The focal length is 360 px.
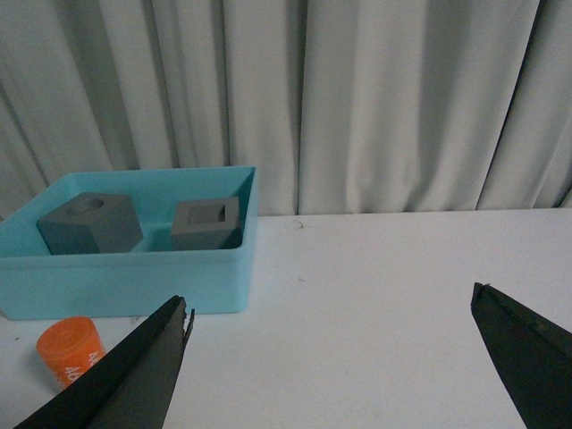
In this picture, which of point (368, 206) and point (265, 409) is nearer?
point (265, 409)

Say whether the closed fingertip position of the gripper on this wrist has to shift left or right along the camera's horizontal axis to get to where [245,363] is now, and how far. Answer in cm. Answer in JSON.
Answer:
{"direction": "left", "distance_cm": 5.2}

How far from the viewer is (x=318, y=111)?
526 mm

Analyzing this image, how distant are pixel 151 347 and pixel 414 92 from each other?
0.54 m

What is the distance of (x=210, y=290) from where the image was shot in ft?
1.36

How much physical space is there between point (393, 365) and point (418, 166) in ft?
1.14

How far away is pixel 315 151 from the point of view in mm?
566

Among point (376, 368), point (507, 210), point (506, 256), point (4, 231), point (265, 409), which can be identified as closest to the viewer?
point (265, 409)

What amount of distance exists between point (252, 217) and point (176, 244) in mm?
108

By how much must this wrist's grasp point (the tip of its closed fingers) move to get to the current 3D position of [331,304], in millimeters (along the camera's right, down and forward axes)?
(49, 86, 351)

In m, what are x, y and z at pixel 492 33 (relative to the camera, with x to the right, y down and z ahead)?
(0.268, -0.242, 0.459)

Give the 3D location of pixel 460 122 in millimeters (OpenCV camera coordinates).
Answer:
(264, -145, 536)

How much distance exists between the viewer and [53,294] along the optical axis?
16.15 inches

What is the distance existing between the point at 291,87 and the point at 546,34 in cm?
33.8

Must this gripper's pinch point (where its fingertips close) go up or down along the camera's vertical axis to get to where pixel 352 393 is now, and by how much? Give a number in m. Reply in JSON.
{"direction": "down", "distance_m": 0.149}

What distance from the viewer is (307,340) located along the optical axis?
404mm

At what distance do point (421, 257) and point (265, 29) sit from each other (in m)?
0.39

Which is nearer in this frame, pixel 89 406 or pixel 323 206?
pixel 89 406

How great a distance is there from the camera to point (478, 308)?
0.10m

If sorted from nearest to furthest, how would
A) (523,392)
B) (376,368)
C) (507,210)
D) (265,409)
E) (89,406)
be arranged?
(89,406)
(523,392)
(265,409)
(376,368)
(507,210)

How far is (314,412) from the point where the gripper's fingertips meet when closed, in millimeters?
281

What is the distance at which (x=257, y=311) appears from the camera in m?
0.44

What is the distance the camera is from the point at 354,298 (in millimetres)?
458

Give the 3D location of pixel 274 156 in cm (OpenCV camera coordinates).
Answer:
(-1.9, -10.1, 58.0)

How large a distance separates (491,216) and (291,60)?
429 mm

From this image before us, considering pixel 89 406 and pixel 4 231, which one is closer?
pixel 89 406

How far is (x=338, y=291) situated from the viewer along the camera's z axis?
0.47m
